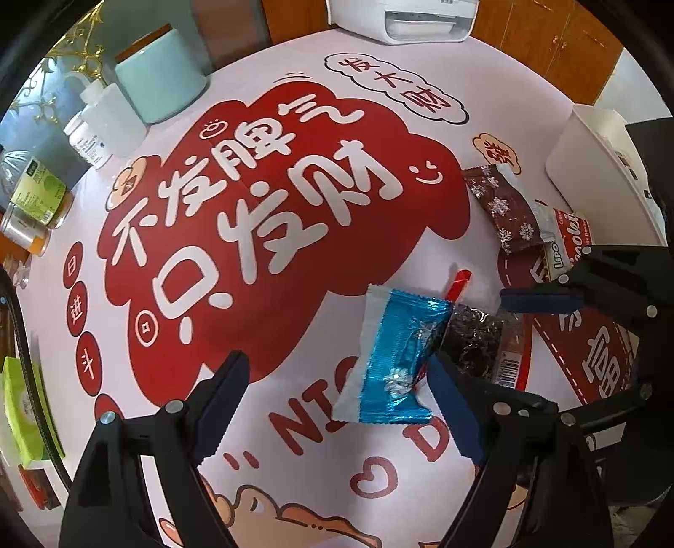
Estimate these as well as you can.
* **more remote of point (394, 105) and the blue foil snack pack:** Point (394, 105).
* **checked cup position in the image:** No checked cup visible.
* **est. distance point (154, 271) to point (436, 218):** 221 millimetres.
